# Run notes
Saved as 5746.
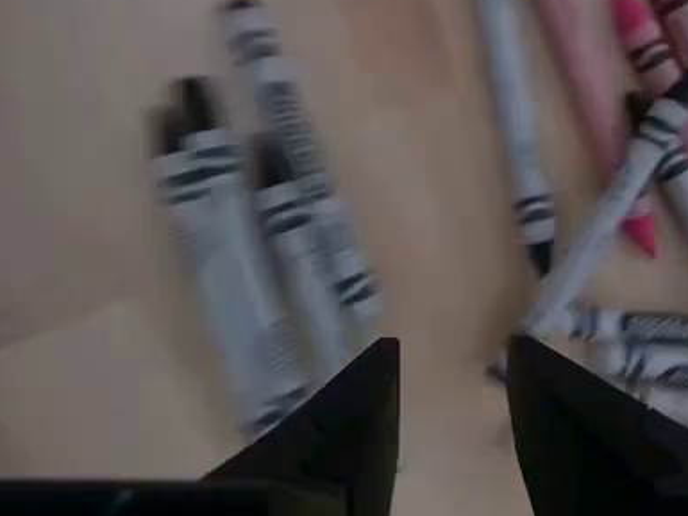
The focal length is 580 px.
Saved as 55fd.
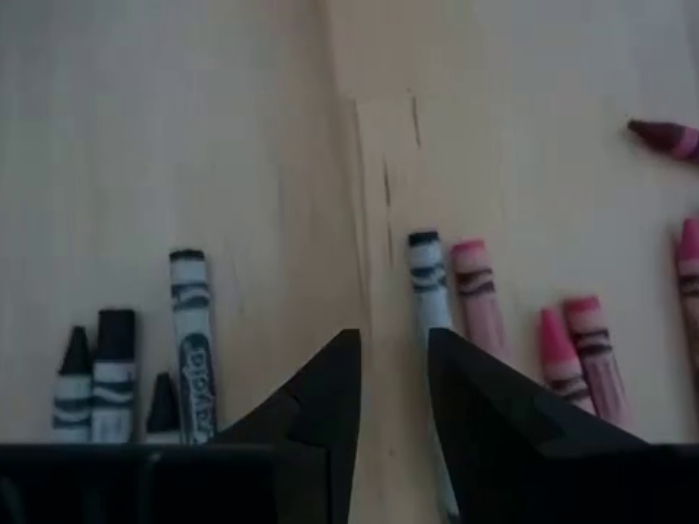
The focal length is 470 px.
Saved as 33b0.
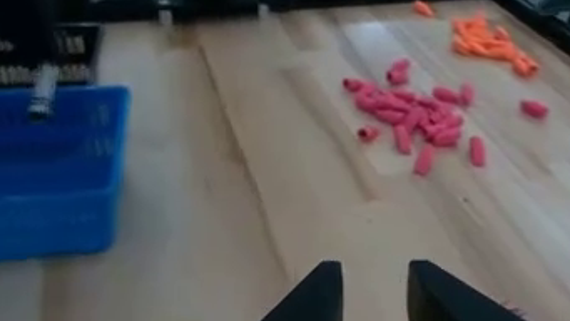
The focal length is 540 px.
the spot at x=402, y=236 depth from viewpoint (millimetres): 354
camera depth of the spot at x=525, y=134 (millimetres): 456
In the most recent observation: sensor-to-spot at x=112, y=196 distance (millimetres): 304
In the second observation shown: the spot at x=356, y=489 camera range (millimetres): 116
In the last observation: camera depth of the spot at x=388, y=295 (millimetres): 316
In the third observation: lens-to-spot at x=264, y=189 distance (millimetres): 388
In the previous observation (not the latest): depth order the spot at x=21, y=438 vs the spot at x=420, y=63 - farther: spot at x=420, y=63
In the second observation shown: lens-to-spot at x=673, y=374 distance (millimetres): 131
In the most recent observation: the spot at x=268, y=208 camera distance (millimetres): 374
